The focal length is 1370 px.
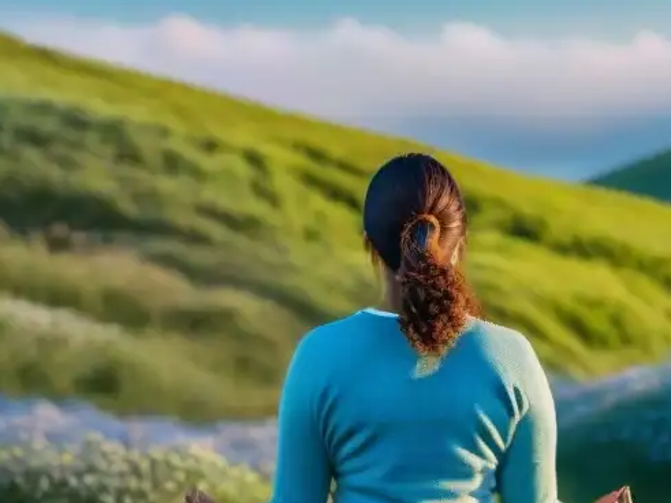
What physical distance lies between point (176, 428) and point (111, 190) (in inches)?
319

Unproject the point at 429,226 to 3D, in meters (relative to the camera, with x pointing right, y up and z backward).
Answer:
(0.33, 0.09, -4.73)

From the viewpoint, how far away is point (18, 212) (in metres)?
20.7

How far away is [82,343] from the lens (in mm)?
16942

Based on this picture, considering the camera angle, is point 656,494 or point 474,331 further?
point 656,494

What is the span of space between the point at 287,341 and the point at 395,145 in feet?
38.4

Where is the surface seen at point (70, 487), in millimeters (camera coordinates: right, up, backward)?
(-1893, -1688, -9868)

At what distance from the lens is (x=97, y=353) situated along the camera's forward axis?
16.9 m

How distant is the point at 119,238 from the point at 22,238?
1410 mm

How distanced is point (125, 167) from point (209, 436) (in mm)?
9973

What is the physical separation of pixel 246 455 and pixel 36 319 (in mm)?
4977

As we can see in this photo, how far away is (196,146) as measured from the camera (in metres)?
24.6

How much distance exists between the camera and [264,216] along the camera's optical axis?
2263cm

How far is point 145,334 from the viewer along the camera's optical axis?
1814cm

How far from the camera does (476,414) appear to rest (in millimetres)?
4857

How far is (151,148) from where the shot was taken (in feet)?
78.8

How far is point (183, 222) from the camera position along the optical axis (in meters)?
21.5

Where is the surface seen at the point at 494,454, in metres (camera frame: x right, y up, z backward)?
(0.58, -0.75, -5.00)

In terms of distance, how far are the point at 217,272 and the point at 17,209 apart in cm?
316

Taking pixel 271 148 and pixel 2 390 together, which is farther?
pixel 271 148

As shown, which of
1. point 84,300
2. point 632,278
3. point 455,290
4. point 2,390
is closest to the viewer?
point 455,290

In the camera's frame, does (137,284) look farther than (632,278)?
No

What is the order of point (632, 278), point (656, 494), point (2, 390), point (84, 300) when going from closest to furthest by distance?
1. point (656, 494)
2. point (2, 390)
3. point (84, 300)
4. point (632, 278)
